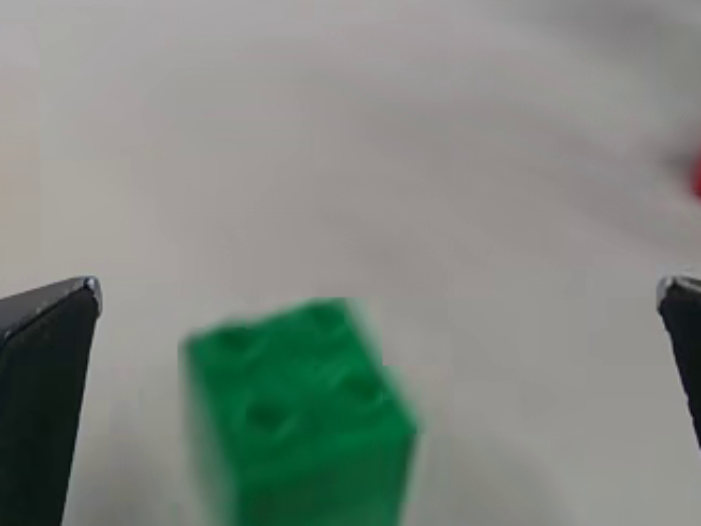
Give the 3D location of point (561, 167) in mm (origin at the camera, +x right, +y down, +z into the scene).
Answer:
(59, -27, 242)

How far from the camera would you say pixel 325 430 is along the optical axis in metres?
0.127

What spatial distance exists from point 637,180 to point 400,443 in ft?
0.468

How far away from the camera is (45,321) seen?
0.280 feet

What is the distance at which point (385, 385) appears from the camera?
133 millimetres

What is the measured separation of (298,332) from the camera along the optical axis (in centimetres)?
14.0

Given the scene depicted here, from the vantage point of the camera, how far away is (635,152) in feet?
0.820

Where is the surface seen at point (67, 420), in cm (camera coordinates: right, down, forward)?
(-3.1, 1.7, 9.1)

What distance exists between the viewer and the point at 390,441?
127 mm

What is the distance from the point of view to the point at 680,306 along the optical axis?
0.338 feet

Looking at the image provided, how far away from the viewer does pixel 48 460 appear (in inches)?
3.29
